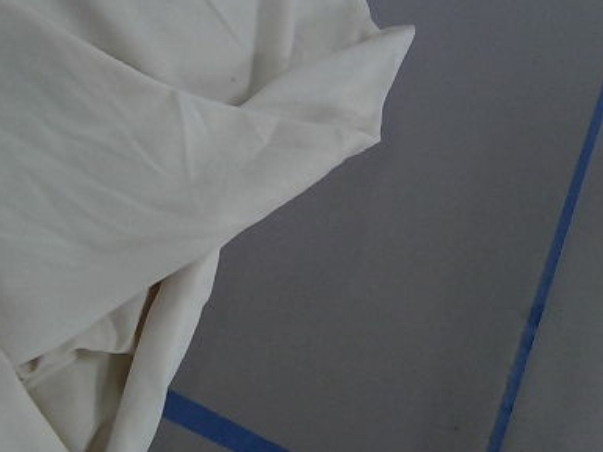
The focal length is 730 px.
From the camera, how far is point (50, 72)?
233 millimetres

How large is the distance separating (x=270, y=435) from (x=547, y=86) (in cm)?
26.4

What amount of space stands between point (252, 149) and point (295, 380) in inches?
4.11

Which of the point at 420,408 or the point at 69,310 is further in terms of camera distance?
the point at 420,408

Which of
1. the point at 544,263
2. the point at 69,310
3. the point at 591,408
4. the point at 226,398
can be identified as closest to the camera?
the point at 69,310

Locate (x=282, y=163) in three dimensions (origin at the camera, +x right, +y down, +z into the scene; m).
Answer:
(-0.007, -0.022, 0.257)

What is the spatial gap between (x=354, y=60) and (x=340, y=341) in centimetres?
12.0

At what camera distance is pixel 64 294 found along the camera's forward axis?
0.722ft

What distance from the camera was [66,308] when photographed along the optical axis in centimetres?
21.9

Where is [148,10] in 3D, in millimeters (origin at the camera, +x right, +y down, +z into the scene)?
(-56, -79, 262)

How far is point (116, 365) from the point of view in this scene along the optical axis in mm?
243

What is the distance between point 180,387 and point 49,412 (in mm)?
55

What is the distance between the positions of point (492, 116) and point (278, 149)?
180 mm

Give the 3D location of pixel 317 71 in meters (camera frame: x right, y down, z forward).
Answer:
(0.006, -0.060, 0.284)

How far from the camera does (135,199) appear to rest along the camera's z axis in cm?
23.9

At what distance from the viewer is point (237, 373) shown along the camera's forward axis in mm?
285

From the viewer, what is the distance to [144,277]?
0.230 metres

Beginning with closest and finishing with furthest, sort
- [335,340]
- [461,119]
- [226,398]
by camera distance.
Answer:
[226,398], [335,340], [461,119]

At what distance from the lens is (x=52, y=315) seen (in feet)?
0.713

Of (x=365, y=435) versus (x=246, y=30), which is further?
(x=365, y=435)

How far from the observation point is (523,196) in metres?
0.414

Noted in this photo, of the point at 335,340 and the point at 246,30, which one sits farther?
the point at 335,340

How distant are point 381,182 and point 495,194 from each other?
3.43 inches
